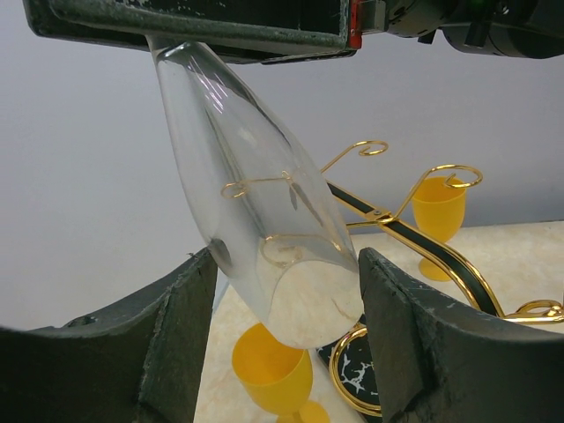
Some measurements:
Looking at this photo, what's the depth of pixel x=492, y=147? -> 66.6 centimetres
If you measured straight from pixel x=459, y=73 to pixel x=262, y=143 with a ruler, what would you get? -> 63.8 centimetres
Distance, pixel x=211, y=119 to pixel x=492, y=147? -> 71.6 centimetres
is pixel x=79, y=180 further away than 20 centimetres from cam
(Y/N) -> Y
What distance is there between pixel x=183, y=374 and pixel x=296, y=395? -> 29.9 centimetres
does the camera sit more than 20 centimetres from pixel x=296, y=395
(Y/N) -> Y
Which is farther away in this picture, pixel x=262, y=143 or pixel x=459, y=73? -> Pixel x=459, y=73
